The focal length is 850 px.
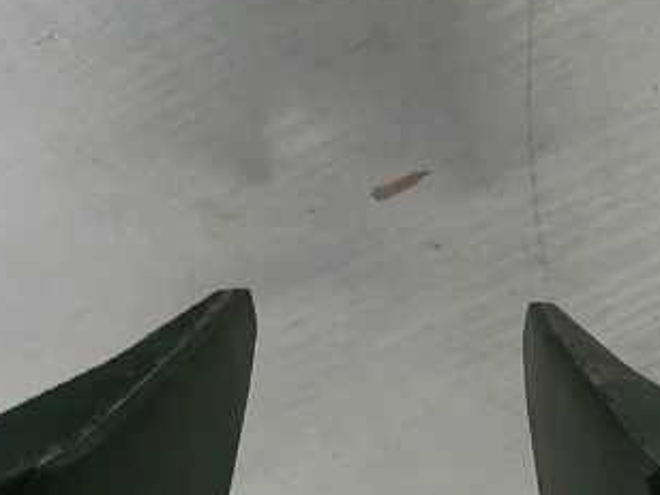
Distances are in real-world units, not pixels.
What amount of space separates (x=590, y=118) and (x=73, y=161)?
3.99 inches

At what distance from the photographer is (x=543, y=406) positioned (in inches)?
4.90

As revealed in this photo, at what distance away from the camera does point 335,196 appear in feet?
0.567

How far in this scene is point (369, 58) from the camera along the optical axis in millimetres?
156

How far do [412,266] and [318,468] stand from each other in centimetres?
6.8

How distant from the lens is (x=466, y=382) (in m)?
0.205

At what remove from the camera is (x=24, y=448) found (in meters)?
0.084

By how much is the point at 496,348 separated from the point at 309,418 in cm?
4.9

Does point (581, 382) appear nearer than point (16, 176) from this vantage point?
Yes

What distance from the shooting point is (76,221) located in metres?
0.176

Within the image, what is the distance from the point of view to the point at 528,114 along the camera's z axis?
162 mm

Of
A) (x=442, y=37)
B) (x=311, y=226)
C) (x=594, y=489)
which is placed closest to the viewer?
(x=594, y=489)

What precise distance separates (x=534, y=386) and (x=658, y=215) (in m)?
0.063

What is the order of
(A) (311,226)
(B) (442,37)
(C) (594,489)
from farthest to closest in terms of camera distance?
(A) (311,226)
(B) (442,37)
(C) (594,489)

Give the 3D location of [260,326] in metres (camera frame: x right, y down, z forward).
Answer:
(-0.015, 0.018, 0.193)

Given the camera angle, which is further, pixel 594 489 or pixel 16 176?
pixel 16 176

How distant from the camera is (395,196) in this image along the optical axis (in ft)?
0.568

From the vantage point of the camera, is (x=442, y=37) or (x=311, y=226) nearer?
(x=442, y=37)

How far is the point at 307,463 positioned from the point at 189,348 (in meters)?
0.112

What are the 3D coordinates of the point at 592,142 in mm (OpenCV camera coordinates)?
(53, -21, 166)

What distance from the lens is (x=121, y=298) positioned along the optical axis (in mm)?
188

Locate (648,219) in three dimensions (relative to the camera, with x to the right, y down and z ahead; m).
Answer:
(0.069, -0.006, 0.177)
